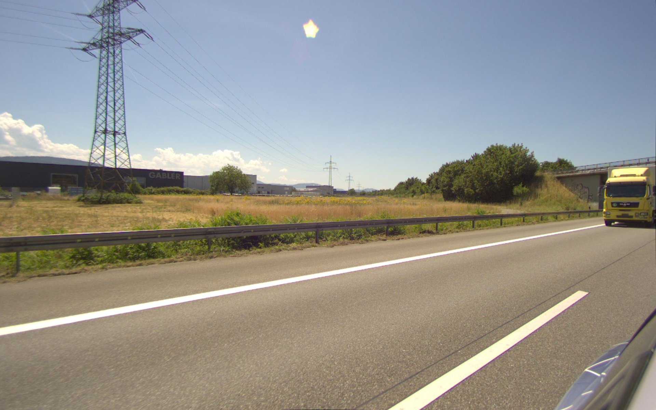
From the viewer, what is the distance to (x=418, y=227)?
769 inches

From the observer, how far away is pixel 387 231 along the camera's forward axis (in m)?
17.0

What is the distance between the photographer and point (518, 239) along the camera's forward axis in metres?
13.0

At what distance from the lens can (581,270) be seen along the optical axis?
7.32m

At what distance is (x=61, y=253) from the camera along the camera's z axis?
376 inches

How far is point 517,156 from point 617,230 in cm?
5316

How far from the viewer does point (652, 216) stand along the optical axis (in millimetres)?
21089

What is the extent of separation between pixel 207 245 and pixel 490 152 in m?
75.5

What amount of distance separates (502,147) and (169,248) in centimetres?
7621

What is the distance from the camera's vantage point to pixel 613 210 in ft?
73.7

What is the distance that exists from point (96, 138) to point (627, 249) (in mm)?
62149

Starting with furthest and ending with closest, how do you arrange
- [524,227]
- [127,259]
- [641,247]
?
[524,227]
[641,247]
[127,259]

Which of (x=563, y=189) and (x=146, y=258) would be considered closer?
(x=146, y=258)

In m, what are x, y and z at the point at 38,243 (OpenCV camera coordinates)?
(-5.96, 0.84, 7.10)

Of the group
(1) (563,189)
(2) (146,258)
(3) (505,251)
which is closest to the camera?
(2) (146,258)

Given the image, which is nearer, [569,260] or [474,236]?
[569,260]

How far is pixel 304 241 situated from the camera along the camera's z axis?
12166 mm

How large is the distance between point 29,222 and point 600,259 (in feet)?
72.5

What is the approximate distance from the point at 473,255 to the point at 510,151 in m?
65.3

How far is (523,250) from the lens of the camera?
399 inches

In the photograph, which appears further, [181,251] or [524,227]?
[524,227]

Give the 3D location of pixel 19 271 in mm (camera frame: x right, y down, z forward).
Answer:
(-6213, 1382, 6933)

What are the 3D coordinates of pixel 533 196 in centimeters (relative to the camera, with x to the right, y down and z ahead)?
(3745, -81, 6060)
